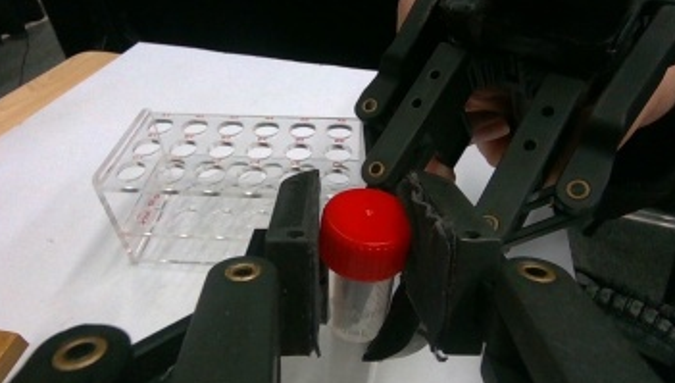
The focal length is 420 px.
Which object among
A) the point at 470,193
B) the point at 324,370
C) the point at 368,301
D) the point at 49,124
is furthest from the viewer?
the point at 49,124

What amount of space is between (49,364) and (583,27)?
134 millimetres

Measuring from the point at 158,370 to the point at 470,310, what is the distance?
0.05 meters

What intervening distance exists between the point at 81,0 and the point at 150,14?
20.5 centimetres

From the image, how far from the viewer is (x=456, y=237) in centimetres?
7.3

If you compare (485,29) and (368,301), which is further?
(485,29)

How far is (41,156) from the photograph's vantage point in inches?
14.27

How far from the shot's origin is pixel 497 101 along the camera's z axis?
0.16m

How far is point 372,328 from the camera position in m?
0.11

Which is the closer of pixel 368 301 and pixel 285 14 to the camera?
pixel 368 301

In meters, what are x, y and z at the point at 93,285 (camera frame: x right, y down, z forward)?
(-0.158, 0.061, 0.264)

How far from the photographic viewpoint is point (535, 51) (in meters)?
0.12

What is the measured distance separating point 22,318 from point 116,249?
0.217 ft

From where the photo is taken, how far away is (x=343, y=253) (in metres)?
0.09

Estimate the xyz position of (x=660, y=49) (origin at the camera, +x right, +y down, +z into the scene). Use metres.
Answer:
(0.078, -0.035, 0.103)

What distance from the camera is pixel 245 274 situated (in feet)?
0.23

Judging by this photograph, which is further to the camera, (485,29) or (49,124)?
(49,124)

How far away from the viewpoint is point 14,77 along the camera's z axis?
1735 mm

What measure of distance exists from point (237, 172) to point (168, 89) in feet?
0.87

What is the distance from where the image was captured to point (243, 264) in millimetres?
71

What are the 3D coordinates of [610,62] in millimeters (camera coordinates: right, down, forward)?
(70, -33, 109)

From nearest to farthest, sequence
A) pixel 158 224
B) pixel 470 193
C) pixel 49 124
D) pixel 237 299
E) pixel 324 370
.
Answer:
1. pixel 237 299
2. pixel 324 370
3. pixel 158 224
4. pixel 470 193
5. pixel 49 124
